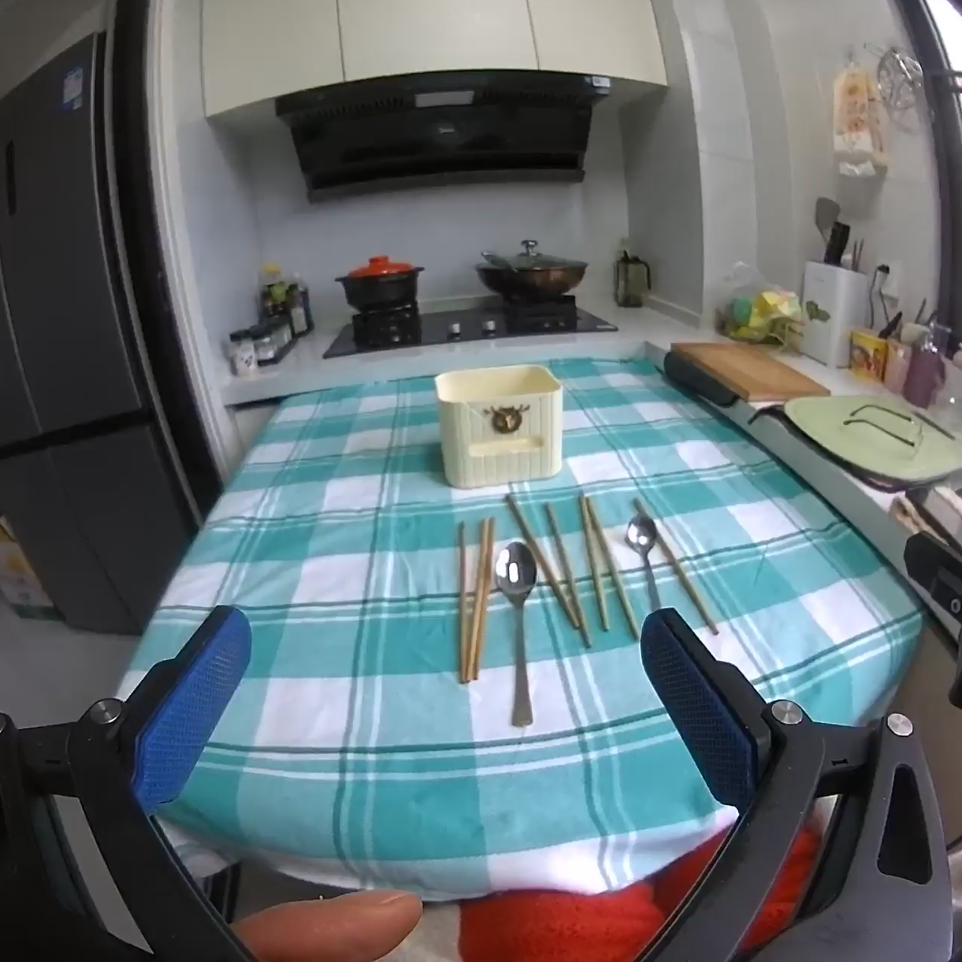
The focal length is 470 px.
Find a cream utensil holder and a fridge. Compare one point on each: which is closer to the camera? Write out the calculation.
Cream utensil holder: at (499, 419), depth ~ 57.5 cm
Fridge: at (65, 412), depth ~ 94.5 cm
Compare the depths: 57.5 < 94.5
Closer to the camera: cream utensil holder
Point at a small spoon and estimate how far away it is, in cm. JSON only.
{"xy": [642, 532], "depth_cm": 48.8}
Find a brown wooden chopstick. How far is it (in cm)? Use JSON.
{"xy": [542, 563], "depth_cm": 47.5}
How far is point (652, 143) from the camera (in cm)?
104.6
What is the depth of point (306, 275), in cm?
141.8
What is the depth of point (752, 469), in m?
0.58
